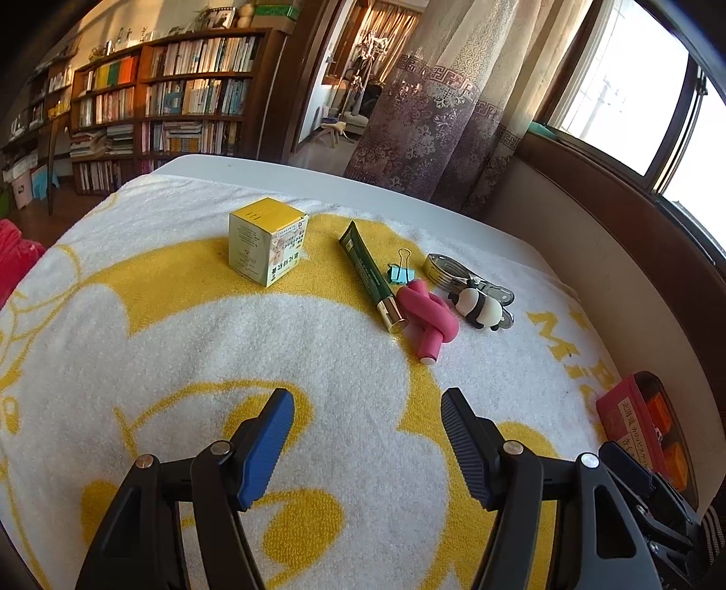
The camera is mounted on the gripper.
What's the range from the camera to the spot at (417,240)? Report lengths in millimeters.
Approximately 341 millimeters.
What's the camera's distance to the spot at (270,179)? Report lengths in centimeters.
Estimated at 36.9 centimeters.
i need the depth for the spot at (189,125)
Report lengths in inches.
Around 40.5 inches.
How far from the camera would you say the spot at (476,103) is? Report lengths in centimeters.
Its depth is about 53.1 centimeters.
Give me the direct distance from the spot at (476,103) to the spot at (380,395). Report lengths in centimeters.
It's about 76.5 centimeters.
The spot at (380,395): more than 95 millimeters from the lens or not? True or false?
true
